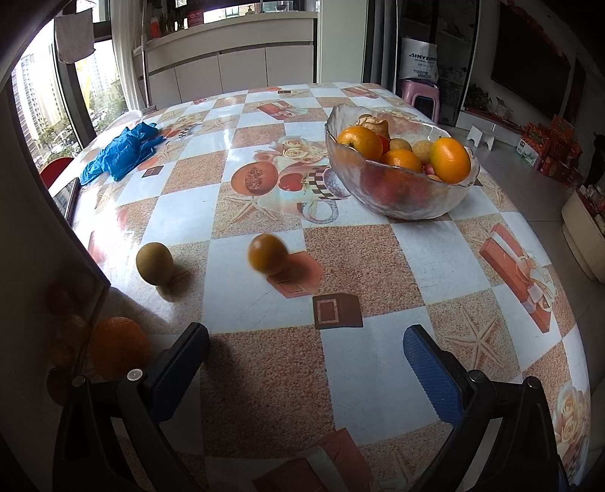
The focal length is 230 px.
The true width of the small orange fruit at <267, 253> is 2.2 centimeters.
Straight-line distance, the larger orange at <118, 352> to the small orange fruit at <267, 253>: 9.2 centimeters.
The depth of the larger orange is 7.5 centimeters.
The distance between the lens and the small orange fruit at <267, 253> is 11.8 centimeters.
The yellow-green round fruit at <154, 263> has a depth from the camera of 11.9 centimeters.
